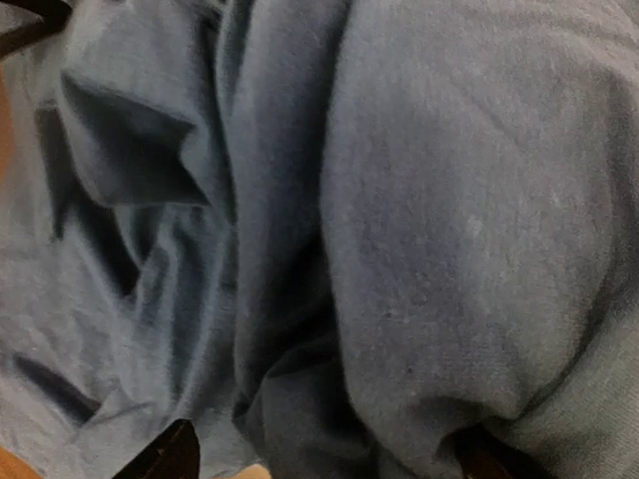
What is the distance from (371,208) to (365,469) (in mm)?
62

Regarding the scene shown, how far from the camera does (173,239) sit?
126 millimetres

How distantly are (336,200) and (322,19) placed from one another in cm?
4.8

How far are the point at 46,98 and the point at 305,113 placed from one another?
0.465 ft

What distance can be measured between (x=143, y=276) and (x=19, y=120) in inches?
4.77

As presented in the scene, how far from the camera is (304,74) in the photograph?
0.289 feet

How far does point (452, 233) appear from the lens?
0.227 ft

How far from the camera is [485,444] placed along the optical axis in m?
0.07

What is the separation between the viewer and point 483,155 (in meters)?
0.07

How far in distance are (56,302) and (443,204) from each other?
0.542ft

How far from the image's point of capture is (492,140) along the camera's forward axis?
0.07 meters

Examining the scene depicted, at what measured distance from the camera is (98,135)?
4.57 inches

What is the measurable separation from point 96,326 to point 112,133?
79mm

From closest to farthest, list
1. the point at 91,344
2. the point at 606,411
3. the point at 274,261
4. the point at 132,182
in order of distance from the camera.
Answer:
the point at 606,411 → the point at 274,261 → the point at 132,182 → the point at 91,344

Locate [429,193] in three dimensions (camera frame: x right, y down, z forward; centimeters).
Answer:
(2.1, -0.9, 7.1)

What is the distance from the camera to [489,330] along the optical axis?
0.221 ft

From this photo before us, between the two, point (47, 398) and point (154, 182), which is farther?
point (47, 398)

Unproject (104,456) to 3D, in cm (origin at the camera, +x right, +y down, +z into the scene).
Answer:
(-10.0, 10.1, 14.4)

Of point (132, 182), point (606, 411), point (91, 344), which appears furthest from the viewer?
point (91, 344)

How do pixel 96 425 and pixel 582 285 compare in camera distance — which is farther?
pixel 96 425

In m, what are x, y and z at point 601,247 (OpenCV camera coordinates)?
(0.054, 0.002, 0.062)

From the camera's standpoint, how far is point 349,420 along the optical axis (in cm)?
8.5

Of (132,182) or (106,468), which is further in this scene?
(106,468)
